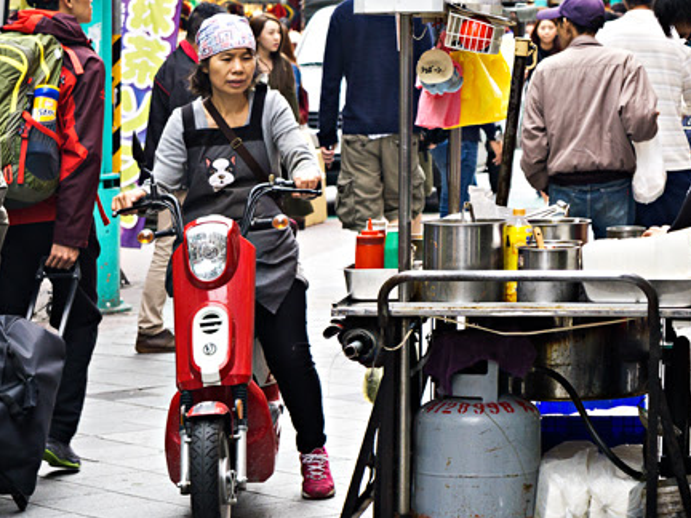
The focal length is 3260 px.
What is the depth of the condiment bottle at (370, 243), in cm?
991.4
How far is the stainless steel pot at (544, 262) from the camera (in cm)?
918.0
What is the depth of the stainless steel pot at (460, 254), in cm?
923.4
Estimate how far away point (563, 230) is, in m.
10.164
